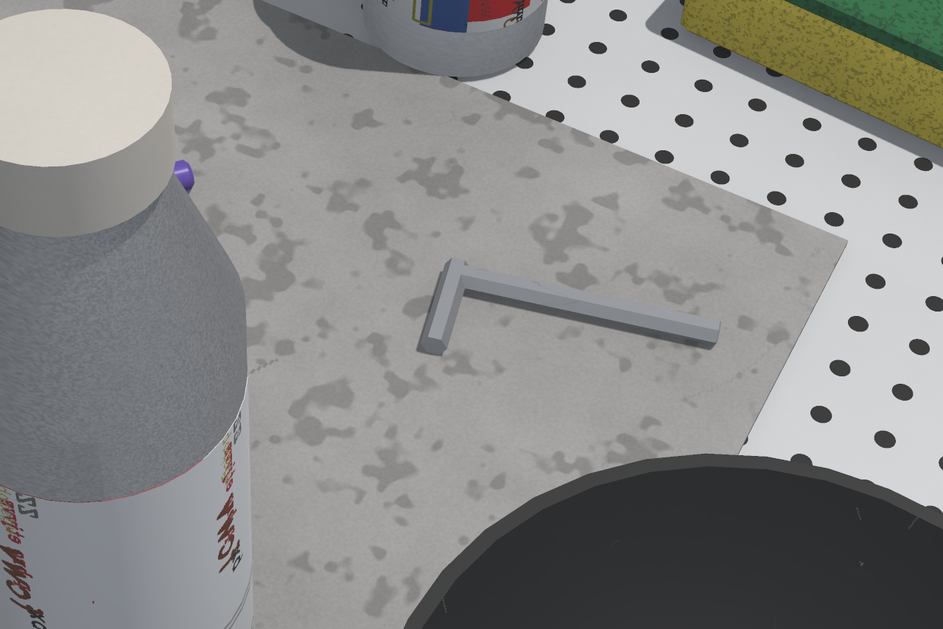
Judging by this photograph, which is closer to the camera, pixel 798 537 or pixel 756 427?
pixel 798 537

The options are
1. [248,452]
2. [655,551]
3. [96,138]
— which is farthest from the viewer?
[655,551]

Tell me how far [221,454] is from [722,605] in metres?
0.120

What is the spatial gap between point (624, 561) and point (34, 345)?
140mm

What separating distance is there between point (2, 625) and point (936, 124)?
269mm

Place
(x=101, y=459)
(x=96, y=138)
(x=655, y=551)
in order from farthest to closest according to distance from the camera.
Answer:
(x=655, y=551), (x=101, y=459), (x=96, y=138)

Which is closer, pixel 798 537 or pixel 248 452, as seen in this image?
pixel 248 452

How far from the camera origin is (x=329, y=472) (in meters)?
0.385

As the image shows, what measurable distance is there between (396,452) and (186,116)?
0.372ft

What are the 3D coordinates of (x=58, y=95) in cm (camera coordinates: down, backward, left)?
(-2.8, -23.6, 5.4)

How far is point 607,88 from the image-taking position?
1.548 feet

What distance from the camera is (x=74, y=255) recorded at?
24.2 centimetres

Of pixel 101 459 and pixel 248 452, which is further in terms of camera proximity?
pixel 248 452

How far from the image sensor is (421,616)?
1.045ft

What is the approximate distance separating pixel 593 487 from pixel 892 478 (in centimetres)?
9.1

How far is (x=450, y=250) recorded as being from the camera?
1.405ft

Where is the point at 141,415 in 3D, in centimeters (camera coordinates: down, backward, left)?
(1.4, -25.8, 4.7)

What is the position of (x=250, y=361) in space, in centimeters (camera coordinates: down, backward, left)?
(1.0, -40.2, 4.9)

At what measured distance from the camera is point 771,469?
0.345 m

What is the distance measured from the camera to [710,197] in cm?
44.6

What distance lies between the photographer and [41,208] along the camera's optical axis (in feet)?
0.765

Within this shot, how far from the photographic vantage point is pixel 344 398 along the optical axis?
397 mm
